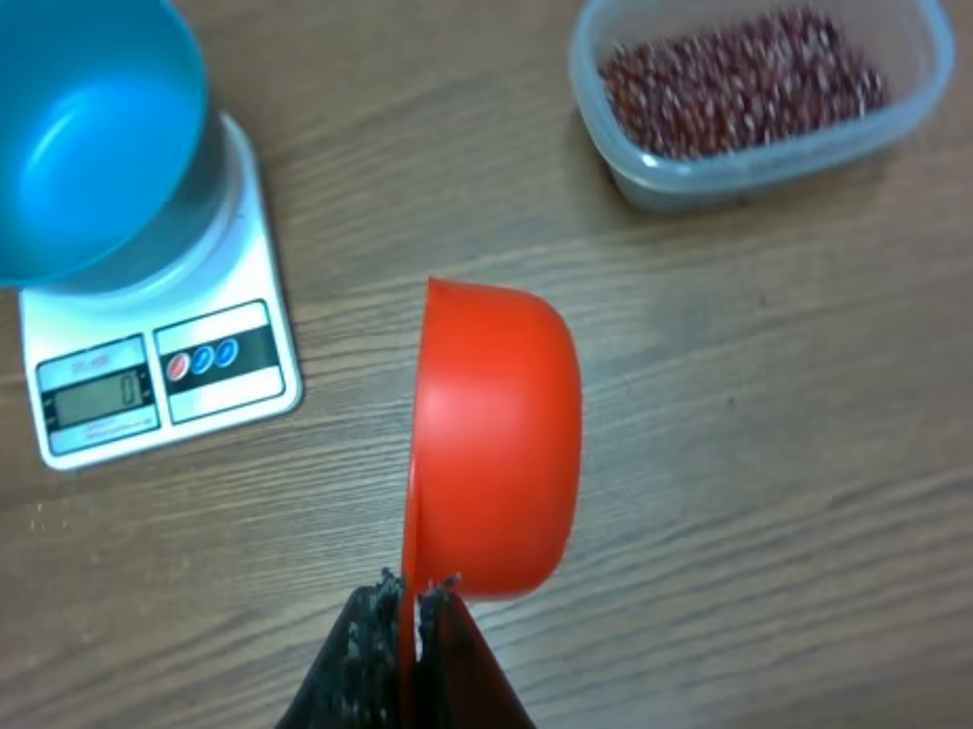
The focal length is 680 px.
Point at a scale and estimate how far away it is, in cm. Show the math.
Pixel: (160, 358)
Edge pixels: (21, 318), (276, 265)
Size in pixels = √((276 - 21)² + (318 - 265)²) = 260 px
Actual size ≈ 15.6 cm
Depth = focal length × actual size / size in pixels = 680 × 15.6 / 260 = 40.8 cm
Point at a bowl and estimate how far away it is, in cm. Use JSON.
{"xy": [898, 30], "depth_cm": 32.1}
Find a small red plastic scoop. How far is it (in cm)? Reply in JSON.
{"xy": [497, 433], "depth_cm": 11.2}
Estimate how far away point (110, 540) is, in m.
0.384
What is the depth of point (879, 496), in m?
0.332
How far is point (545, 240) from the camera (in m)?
0.387
